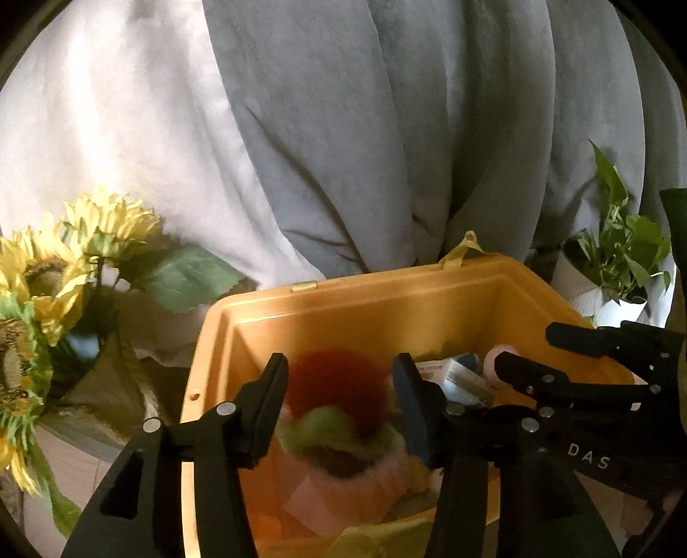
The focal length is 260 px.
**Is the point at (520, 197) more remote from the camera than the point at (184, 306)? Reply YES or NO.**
YES

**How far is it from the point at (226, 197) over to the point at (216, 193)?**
Around 1.1 cm, point to point.

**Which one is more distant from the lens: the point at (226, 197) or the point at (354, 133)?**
The point at (226, 197) is further away.

